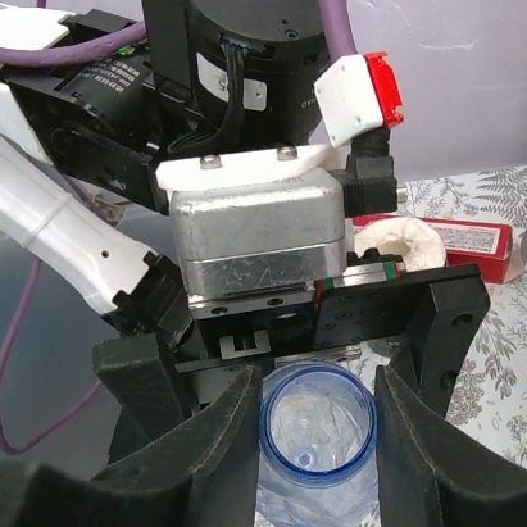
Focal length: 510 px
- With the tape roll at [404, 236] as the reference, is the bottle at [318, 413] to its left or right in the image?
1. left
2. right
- 1
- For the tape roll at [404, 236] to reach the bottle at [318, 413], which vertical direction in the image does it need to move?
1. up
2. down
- 2
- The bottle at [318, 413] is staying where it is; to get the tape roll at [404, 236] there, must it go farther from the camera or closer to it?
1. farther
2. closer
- 2
